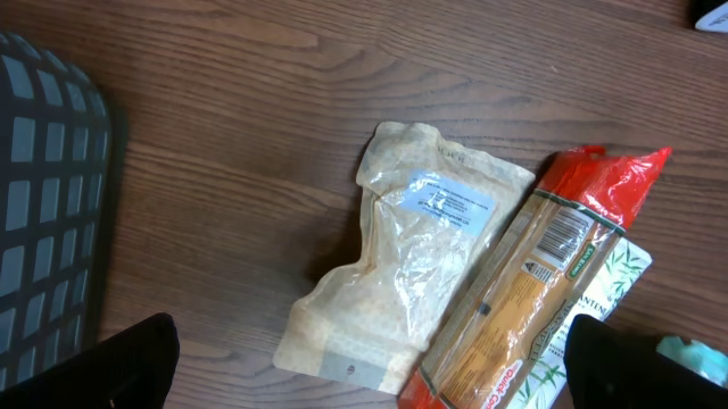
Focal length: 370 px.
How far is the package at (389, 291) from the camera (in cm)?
30.6
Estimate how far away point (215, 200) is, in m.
0.316
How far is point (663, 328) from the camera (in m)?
0.342
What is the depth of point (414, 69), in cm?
30.9
